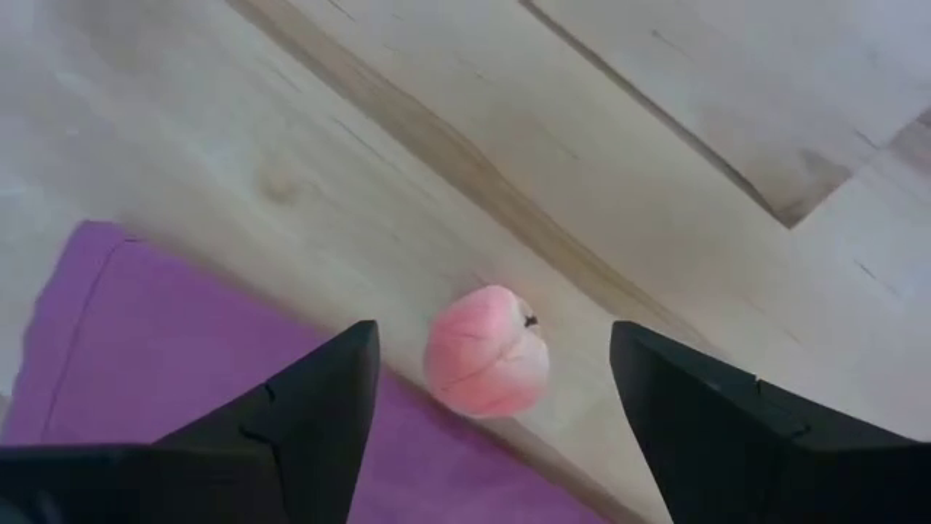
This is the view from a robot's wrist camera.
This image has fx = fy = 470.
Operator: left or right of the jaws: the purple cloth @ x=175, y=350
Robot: left
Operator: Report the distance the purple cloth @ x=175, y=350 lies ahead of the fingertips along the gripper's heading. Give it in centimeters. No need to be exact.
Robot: 4
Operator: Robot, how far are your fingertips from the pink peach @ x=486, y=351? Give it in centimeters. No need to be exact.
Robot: 1
